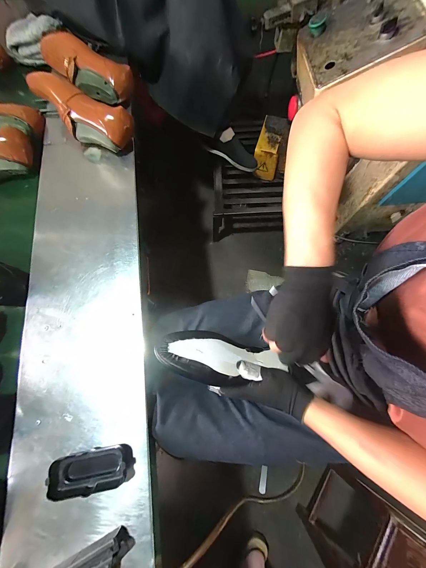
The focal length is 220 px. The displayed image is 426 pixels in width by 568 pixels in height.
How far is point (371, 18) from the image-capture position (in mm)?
502

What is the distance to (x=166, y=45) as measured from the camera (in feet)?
2.083

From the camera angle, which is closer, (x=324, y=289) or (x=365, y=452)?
(x=324, y=289)

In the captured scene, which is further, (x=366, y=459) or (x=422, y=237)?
(x=366, y=459)

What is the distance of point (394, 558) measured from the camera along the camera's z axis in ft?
1.807

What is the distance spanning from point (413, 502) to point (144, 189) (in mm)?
1456

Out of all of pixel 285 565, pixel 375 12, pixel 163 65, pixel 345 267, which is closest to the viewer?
pixel 375 12

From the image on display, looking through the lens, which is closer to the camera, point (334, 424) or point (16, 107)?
point (334, 424)

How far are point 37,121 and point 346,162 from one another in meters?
0.720

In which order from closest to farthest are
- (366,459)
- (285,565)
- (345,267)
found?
(366,459), (285,565), (345,267)

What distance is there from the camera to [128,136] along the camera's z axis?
0.528 metres

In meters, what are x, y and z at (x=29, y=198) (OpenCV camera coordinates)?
(-0.449, -0.210, 0.539)

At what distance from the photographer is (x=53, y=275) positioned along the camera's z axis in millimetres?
444

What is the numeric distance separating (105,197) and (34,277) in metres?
0.226

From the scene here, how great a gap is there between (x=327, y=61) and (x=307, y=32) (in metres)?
0.111

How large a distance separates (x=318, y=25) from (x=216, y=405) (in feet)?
2.904

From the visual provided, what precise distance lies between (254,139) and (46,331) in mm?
1239

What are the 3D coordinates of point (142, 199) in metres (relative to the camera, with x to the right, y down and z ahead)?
(-0.410, -0.492, 1.288)

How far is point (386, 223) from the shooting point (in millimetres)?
1117

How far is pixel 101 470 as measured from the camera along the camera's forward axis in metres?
0.351

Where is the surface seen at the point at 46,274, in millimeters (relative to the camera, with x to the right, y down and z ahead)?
(-335, -18, 444)

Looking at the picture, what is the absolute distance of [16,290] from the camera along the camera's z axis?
0.447m

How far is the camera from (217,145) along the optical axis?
872mm
